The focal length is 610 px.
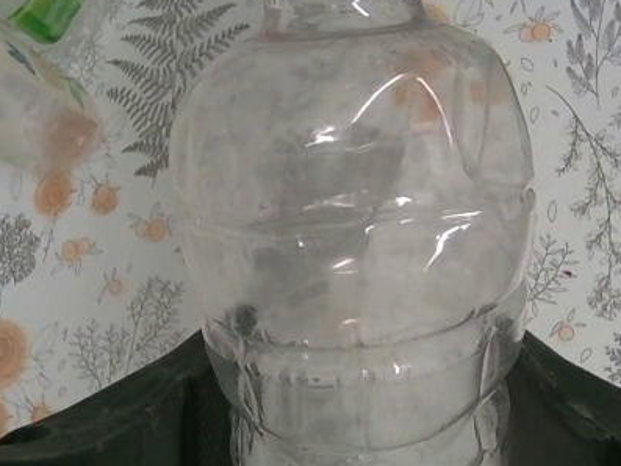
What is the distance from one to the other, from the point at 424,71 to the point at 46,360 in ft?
1.188

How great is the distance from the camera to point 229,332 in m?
0.100

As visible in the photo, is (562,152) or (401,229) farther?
(562,152)

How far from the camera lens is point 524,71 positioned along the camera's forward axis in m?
0.339

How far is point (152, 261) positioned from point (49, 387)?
0.099 meters

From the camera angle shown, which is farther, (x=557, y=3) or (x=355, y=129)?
(x=557, y=3)

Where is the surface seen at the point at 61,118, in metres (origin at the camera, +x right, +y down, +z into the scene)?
(-0.148, -0.068, 0.380)

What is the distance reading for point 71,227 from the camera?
405 millimetres

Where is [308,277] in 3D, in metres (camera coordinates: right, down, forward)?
(0.000, 0.007, 0.090)

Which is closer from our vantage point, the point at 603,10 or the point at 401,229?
the point at 401,229

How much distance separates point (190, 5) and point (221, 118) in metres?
0.351

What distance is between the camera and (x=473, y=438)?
0.096m

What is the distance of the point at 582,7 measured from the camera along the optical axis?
337 mm

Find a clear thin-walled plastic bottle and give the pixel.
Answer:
(348,274)

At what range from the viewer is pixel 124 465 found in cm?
7.3

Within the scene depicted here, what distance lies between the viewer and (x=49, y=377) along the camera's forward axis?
0.385 metres

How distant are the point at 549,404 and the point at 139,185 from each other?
0.347 meters

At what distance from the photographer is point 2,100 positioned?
34.1 cm
